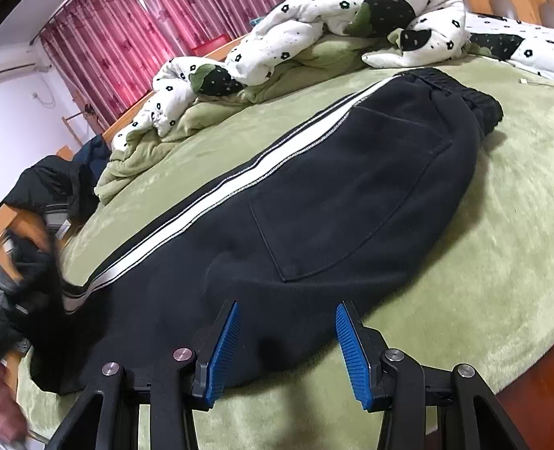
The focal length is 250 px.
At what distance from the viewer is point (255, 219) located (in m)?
0.248

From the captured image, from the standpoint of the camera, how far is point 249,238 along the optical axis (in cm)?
23.1

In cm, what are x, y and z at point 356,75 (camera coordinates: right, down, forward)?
(20.1, -39.1, 54.5)

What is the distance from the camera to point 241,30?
6.092 ft

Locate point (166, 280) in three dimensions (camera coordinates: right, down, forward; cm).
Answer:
(-12.1, 5.9, 25.1)

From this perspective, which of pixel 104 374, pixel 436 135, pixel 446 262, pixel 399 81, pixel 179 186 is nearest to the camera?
pixel 104 374

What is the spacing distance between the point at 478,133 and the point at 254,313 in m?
0.217

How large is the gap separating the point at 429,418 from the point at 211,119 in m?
0.874

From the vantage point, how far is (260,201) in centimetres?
26.8

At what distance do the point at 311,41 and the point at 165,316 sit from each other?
0.720 m

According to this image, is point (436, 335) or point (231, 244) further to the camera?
point (231, 244)

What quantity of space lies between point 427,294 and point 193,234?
0.819 feet

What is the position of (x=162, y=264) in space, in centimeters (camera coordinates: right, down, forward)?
(-14.0, 4.6, 27.9)

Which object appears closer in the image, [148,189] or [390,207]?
[390,207]

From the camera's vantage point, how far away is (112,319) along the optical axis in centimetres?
25.8

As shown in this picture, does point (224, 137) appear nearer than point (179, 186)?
No

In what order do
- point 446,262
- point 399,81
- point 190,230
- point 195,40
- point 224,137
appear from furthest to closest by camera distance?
point 195,40 > point 224,137 > point 190,230 > point 399,81 > point 446,262

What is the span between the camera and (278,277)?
17.3cm

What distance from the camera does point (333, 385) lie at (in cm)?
11.9

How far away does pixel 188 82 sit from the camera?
2.480 feet

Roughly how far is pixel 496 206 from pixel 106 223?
0.876m

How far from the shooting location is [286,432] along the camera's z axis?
109mm

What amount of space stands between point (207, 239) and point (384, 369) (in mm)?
229
